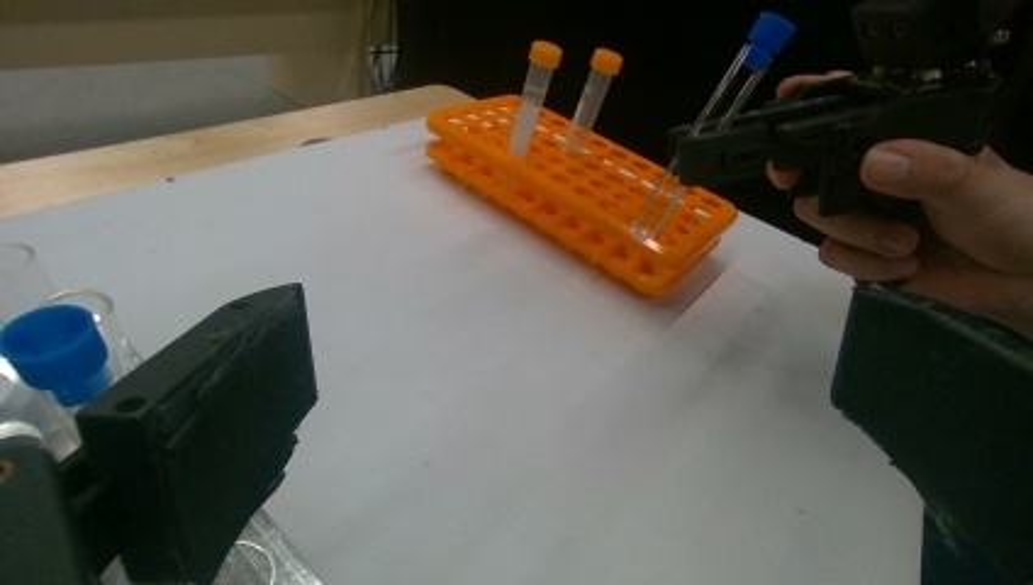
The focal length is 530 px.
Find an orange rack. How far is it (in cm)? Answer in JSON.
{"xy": [583, 184], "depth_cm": 39.6}
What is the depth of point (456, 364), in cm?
29.4
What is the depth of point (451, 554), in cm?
21.4
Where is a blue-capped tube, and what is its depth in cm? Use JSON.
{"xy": [54, 354], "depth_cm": 10.6}
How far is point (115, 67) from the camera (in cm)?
194.7
